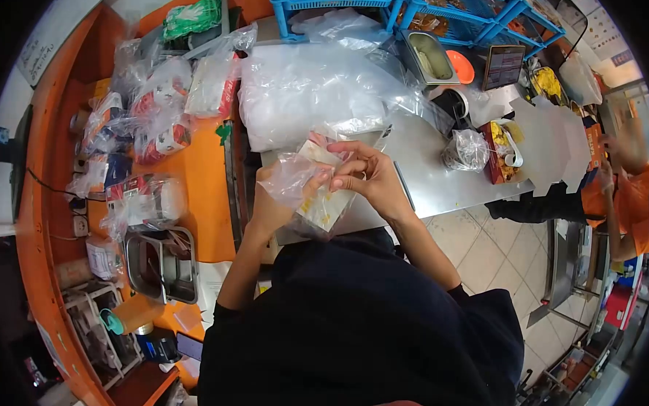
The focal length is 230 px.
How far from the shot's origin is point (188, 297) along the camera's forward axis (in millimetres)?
553

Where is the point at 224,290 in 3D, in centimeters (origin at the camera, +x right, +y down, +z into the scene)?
(-17.4, 15.1, 34.1)

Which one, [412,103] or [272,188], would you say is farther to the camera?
[412,103]

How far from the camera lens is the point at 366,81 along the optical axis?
0.487 m

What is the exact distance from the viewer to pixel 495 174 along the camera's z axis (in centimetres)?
48.8

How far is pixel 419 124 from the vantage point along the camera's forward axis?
1.782 ft

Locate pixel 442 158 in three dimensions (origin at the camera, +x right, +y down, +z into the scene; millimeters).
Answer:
(296, -116, 505)

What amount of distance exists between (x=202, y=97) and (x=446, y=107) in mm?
597

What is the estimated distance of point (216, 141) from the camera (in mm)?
516

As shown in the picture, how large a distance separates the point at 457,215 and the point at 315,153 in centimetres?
138.4

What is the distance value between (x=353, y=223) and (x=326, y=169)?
0.769ft

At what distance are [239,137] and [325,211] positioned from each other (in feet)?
1.241

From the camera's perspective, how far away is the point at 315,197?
0.346 meters

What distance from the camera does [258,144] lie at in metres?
0.489

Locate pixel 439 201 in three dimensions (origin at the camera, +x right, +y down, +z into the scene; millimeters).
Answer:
(291, -6, 515)

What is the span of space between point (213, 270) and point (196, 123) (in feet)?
1.293

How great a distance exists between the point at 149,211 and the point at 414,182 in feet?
2.149

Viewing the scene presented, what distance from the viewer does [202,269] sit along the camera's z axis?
1.706ft

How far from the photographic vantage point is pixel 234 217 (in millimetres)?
518
